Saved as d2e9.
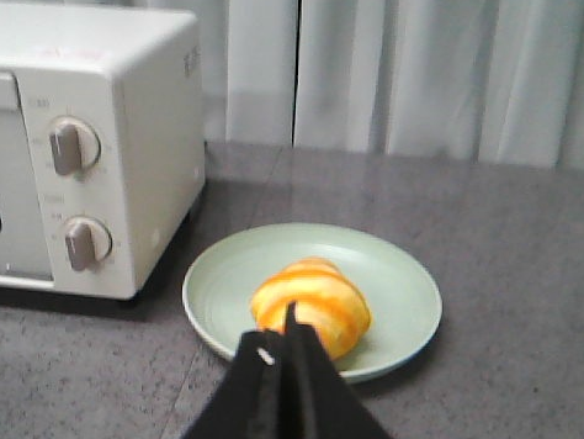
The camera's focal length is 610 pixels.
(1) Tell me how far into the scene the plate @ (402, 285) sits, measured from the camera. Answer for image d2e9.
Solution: 50.0 centimeters
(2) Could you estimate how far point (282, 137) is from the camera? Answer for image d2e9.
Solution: 79.9 centimeters
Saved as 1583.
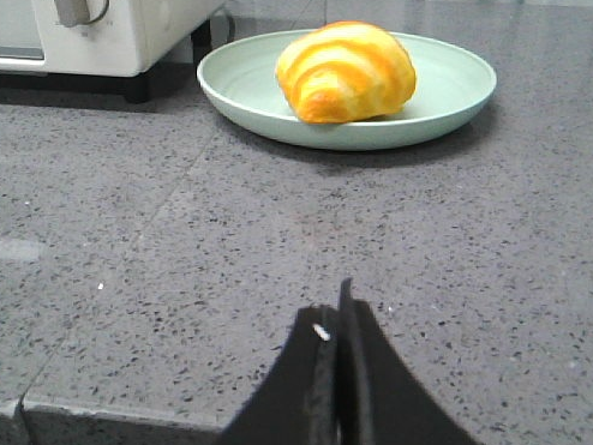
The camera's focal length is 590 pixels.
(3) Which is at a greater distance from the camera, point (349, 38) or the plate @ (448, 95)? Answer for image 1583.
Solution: The plate @ (448, 95)
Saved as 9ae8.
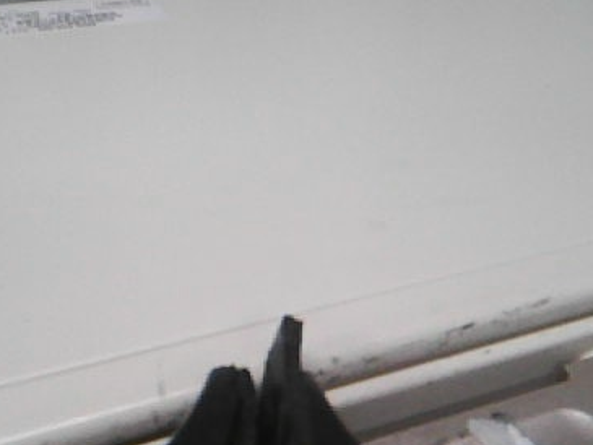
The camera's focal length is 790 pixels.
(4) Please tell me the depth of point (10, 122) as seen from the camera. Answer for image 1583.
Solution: 38.1 centimeters
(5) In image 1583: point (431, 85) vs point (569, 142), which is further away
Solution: Point (431, 85)
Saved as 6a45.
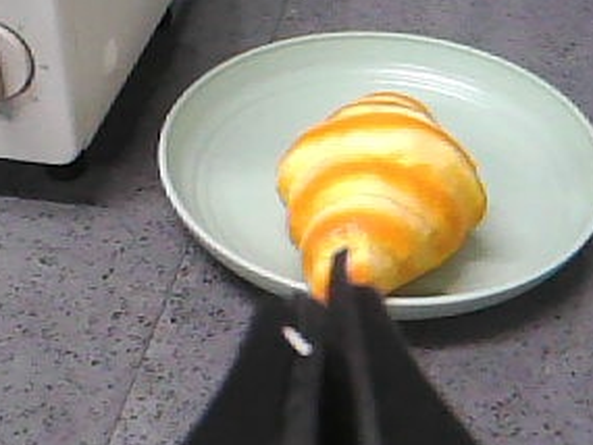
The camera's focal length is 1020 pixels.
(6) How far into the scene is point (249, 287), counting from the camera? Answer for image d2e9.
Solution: 50.2 centimeters
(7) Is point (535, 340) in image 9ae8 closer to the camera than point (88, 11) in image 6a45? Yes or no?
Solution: Yes
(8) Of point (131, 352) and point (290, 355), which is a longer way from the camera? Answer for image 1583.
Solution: Point (131, 352)
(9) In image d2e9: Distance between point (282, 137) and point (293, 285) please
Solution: 41.5 centimeters
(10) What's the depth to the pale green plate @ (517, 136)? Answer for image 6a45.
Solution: 48.4 centimeters
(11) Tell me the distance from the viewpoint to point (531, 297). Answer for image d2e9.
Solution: 52.1 centimeters
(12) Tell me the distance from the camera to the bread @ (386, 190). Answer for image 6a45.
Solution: 37.7 centimeters
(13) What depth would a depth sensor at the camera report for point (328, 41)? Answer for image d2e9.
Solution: 72.9 centimeters
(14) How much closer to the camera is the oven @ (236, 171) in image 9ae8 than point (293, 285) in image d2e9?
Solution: 22.3 centimeters
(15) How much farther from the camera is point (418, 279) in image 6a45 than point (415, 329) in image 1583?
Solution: 19.6 centimeters
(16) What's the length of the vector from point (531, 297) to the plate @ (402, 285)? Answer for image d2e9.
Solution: 11.3 centimeters
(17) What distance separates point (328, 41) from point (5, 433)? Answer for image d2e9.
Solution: 54.4 centimeters
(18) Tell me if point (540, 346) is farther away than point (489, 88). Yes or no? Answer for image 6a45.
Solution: No
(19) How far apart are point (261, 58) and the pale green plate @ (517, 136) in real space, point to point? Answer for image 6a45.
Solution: 13.1 centimeters
